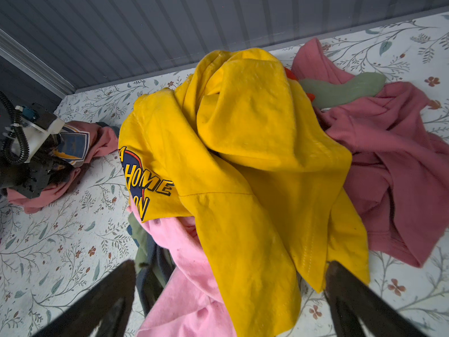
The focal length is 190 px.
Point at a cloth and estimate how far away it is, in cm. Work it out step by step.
Pixel: (228, 155)
Endpoints: (181, 84), (301, 275)
Span in pixels = √((301 − 181)² + (275 − 84)²) = 226 px
Physical span ≈ 23.7 cm
Depth = focal length × physical span ÷ span in pixels = 190 × 23.7 ÷ 226 = 19.9 cm
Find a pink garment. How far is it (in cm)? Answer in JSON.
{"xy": [401, 181], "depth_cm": 18.8}
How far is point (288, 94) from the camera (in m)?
0.22
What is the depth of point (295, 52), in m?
0.40
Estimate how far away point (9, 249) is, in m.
0.45
